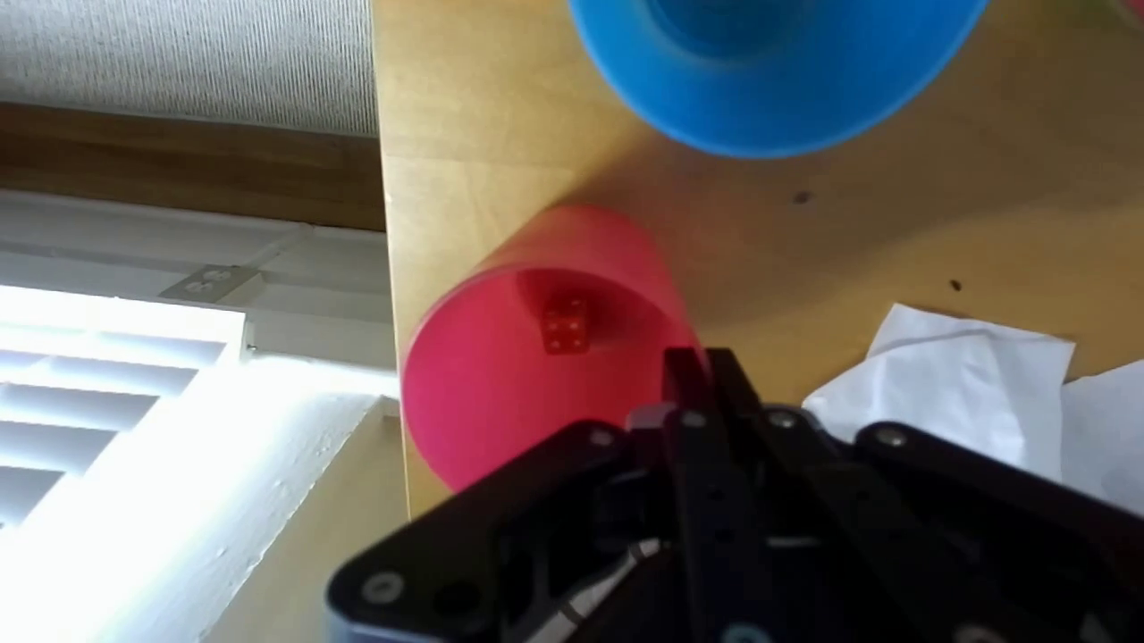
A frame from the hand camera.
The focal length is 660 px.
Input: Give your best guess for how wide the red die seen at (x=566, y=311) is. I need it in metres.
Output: 0.016 metres
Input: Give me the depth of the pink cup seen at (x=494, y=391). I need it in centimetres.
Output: 21.0 centimetres
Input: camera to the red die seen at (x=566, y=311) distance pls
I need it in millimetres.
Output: 230 millimetres
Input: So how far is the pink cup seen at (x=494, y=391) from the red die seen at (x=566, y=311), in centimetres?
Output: 4.0 centimetres
